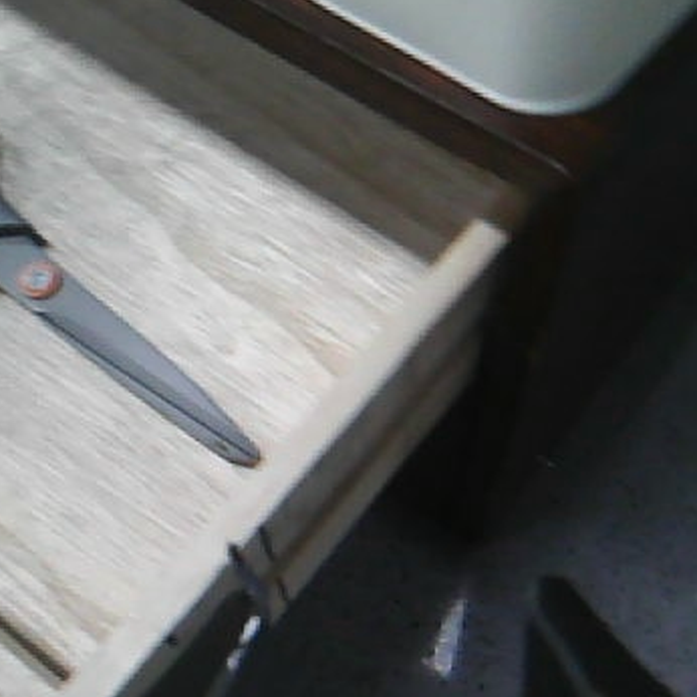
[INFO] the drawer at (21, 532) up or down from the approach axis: Down.
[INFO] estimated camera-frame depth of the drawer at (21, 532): 24.2 cm.
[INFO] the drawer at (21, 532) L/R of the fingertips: Left.
